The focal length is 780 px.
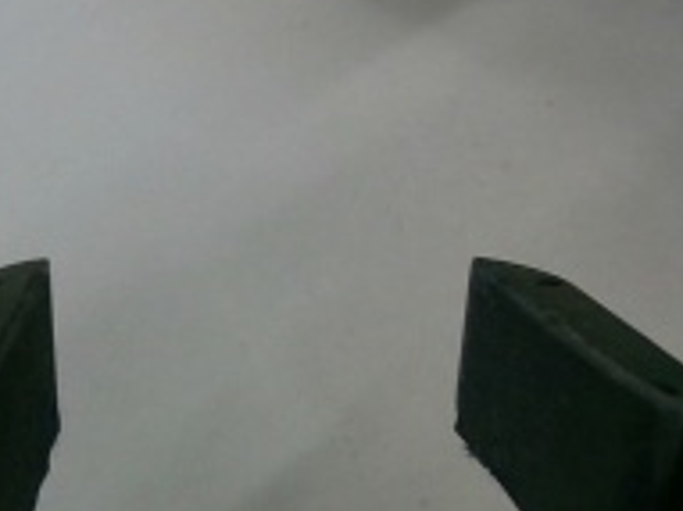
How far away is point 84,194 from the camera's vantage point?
193 mm

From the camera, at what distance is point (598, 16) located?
0.247 meters

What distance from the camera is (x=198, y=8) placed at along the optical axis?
0.799ft

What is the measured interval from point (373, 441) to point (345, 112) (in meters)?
0.096

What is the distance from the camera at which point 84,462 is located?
0.490 ft

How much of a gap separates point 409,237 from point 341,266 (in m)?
0.018

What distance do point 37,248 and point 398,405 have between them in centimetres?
9.3

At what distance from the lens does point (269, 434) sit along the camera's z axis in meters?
0.157

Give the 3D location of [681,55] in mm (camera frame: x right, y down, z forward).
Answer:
(92, -56, 237)

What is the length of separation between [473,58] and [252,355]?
0.116m

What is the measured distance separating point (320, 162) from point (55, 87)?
83 millimetres

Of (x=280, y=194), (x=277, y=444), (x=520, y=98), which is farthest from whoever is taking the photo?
(x=520, y=98)

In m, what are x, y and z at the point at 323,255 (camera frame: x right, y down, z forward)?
(-0.005, 0.000, 0.186)

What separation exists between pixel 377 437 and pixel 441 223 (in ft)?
0.194

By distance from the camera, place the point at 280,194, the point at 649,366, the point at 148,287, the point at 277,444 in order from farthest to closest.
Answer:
the point at 280,194
the point at 148,287
the point at 277,444
the point at 649,366

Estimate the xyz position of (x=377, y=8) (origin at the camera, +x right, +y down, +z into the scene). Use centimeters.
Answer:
(1.0, -7.6, 24.6)

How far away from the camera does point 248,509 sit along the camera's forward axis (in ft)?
0.481

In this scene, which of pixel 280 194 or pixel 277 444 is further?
pixel 280 194

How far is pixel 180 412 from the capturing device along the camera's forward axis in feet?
0.518

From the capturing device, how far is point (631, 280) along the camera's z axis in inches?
7.35

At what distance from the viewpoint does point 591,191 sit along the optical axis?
203 mm

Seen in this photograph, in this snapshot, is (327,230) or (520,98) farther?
(520,98)

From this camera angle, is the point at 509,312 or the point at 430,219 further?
the point at 430,219
